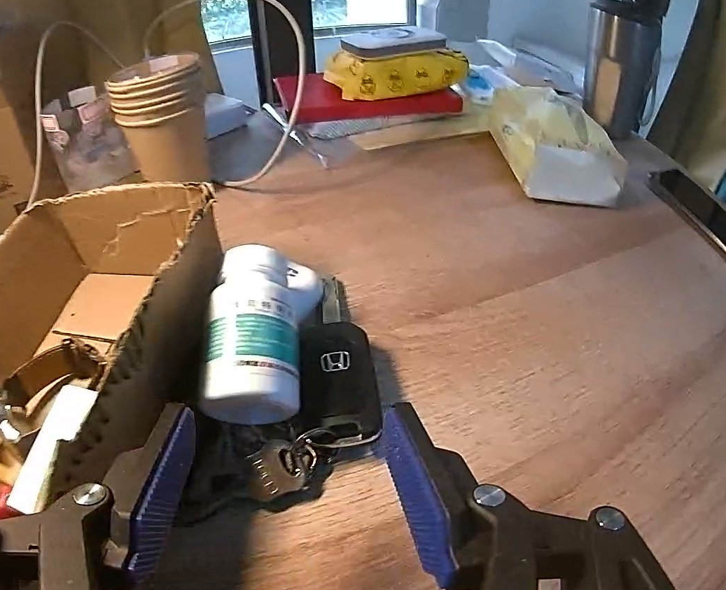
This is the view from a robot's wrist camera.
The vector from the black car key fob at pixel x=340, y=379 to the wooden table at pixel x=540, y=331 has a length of 124 mm.
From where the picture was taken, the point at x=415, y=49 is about 365 mm away.
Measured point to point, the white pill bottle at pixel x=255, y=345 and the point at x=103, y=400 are 64 mm apart.
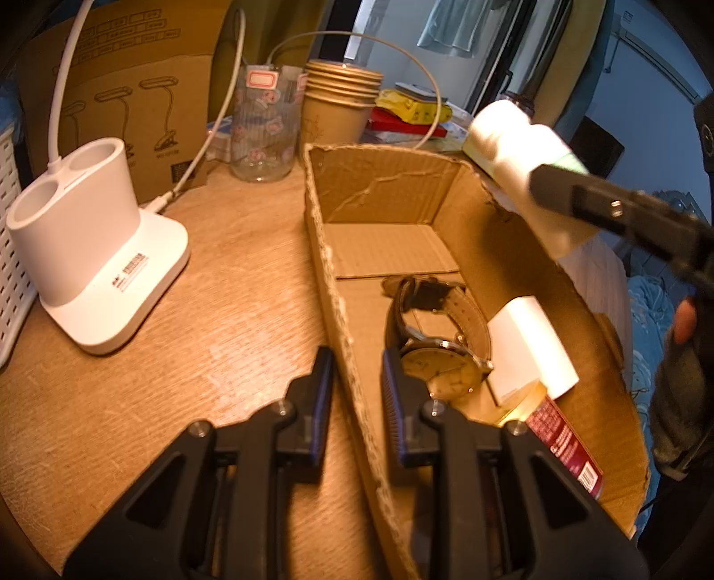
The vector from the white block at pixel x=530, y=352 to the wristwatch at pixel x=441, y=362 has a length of 49 mm.
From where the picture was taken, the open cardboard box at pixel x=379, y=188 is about 190 mm away.
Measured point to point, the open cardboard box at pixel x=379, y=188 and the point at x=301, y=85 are 109 mm apart.
